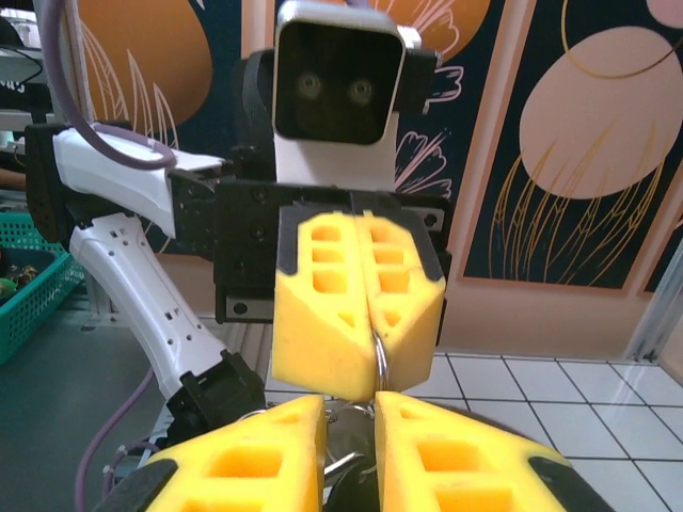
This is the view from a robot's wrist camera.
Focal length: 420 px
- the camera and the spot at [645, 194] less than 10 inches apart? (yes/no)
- no
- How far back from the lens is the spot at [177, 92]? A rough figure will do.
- approximately 23 inches
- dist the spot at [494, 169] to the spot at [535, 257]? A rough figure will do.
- approximately 7 inches
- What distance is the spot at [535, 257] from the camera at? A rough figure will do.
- approximately 29 inches
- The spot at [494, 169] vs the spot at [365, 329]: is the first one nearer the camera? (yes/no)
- no
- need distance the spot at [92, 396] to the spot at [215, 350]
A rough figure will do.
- approximately 10 inches
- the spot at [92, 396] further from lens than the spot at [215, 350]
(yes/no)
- yes
